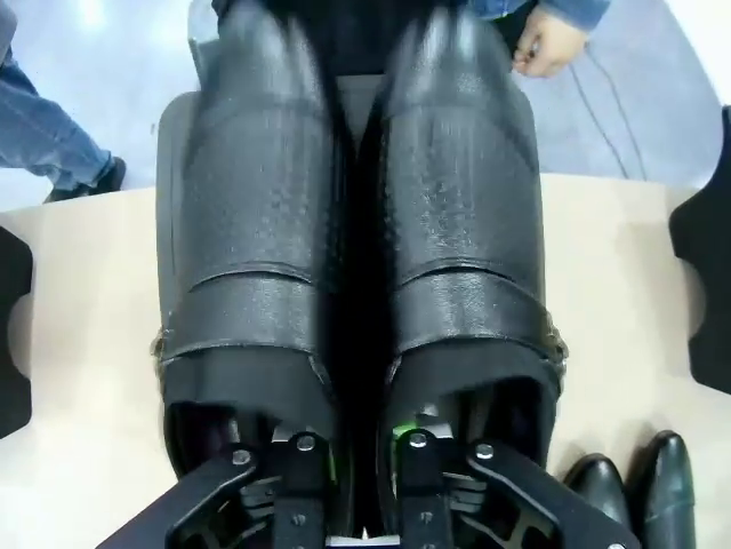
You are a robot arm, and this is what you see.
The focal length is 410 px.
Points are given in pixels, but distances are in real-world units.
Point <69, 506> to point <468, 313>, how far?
14.8 inches
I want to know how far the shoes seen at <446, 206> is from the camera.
5.4 inches
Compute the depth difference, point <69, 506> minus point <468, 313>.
5.7 inches
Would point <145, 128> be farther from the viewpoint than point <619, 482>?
yes
